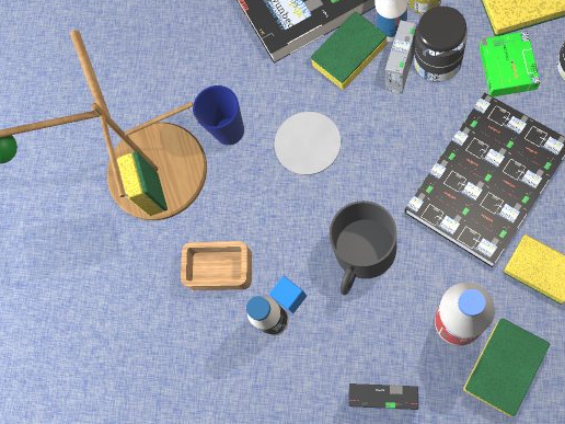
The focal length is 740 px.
- Which is farther from the spot the photo was taken from, the spot at pixel [25, 345] or the bottle seen at [464, 313]?
Options: the spot at pixel [25, 345] | the bottle seen at [464, 313]
- the spot at pixel [25, 345]
- Figure out whether the sponge seen at [141, 183] or the spot at pixel [398, 41] is nearer the camera.
Options: the sponge seen at [141, 183] | the spot at pixel [398, 41]
- the sponge seen at [141, 183]
- Could you estimate how far the spot at pixel [62, 327] is from the camera?
Options: 112.1 cm | 224.9 cm
- 112.1 cm
- Work out how far the spot at pixel [16, 253] is from the camera's viewpoint.
Options: 73.0 cm | 116.4 cm
- 116.4 cm
- What's the z-distance of the jar seen at [440, 43] from the camera?
Options: 72.3 cm | 50.5 cm | 148.0 cm | 103.4 cm
- 103.4 cm
